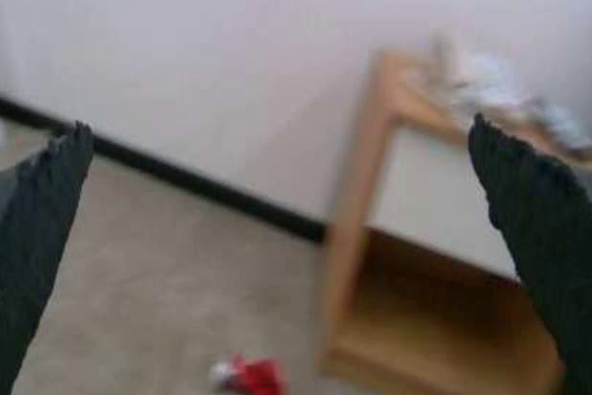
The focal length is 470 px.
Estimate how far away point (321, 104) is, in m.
1.122
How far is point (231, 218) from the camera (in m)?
1.235
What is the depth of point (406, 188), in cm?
76.9
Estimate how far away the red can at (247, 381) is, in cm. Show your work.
Real size ≈ 13.5 cm
Endpoints: (210, 379), (284, 383)
Size in the image = √((284 − 210)² + (383 − 379)²) = 74 px
Distance from the camera = focal length × real size / size in the image = 470 × 13.5 / 74 = 85.7 cm
